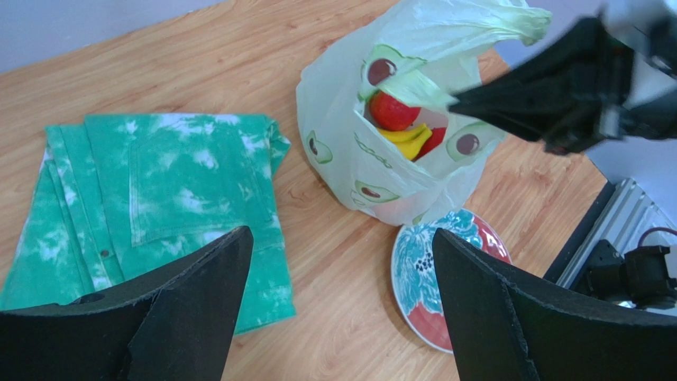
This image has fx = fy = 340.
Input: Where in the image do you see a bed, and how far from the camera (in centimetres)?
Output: bed not visible
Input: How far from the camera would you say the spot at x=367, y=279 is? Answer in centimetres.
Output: about 48.8 cm
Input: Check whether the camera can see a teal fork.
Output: no
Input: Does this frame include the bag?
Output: yes
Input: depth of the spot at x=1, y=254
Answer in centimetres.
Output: about 36.4 cm
